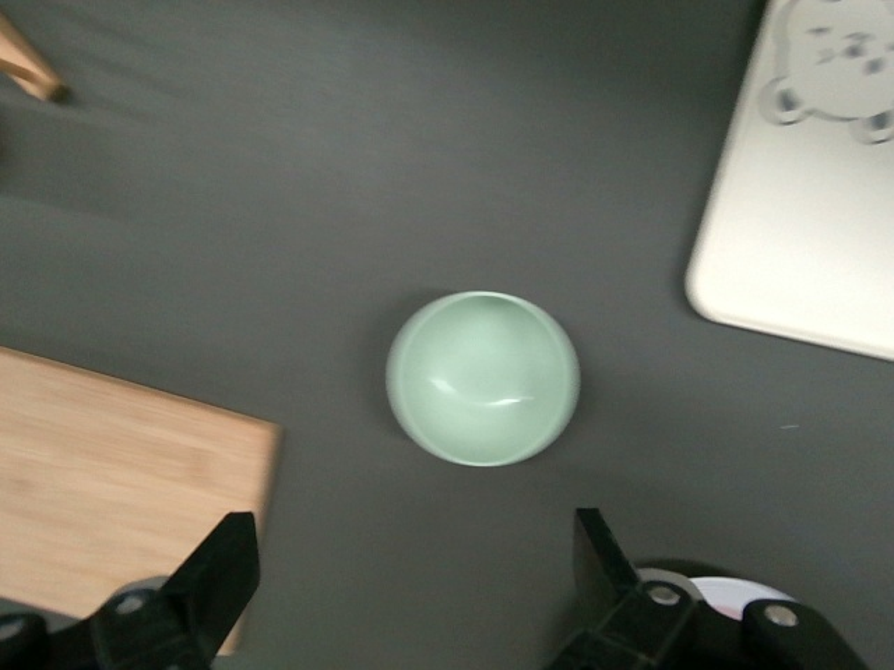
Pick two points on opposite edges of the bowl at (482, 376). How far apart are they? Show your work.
True size ≈ 13.3 cm
Edges: (483, 292), (483, 465)
Size in pixels = 465 − 292 = 173 px
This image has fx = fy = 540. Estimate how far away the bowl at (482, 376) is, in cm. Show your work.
Distance from the camera = focal length × true size ÷ size in pixels = 540 × 13.3 ÷ 173 = 41.5 cm
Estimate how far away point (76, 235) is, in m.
0.457
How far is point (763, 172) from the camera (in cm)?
41.6
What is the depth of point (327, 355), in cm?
46.5
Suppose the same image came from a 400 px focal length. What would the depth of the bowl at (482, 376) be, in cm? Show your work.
Distance from the camera = focal length × true size ÷ size in pixels = 400 × 13.3 ÷ 173 = 30.8 cm
